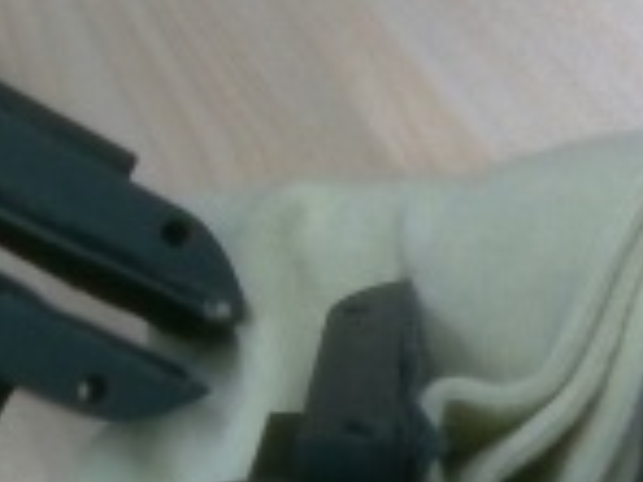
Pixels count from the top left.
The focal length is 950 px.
From the camera's point of view, which is nearer: the spot at pixel (249, 171) or the spot at pixel (436, 353)?
A: the spot at pixel (249, 171)
B: the spot at pixel (436, 353)
B
How much extra depth does the spot at pixel (384, 119) have over the spot at pixel (349, 332)?
A: 32.9 centimeters
B: 18.8 centimeters
C: 10.8 centimeters
D: 6.1 centimeters
D
Distance between the spot at pixel (384, 119) and the spot at pixel (436, 353) please
A: 18.8 centimeters
B: 6.4 centimeters
C: 11.0 centimeters
D: 3.8 centimeters
B
I want the one farther from the camera, the spot at pixel (606, 75) or the spot at pixel (588, 301).
A: the spot at pixel (606, 75)
B: the spot at pixel (588, 301)
A
How far away from the viewer does the spot at pixel (89, 106) sit?
A: 12.0 centimeters
B: 17.6 centimeters
B
I need the actual distance from the spot at pixel (606, 75) to the spot at pixel (588, 301), not the on-screen one.
A: 6.3 centimeters
B: 3.2 centimeters
A
Between the spot at pixel (249, 171) and the spot at pixel (349, 332), how far is it?
A: 15.2 centimeters
B: 7.4 centimeters
B
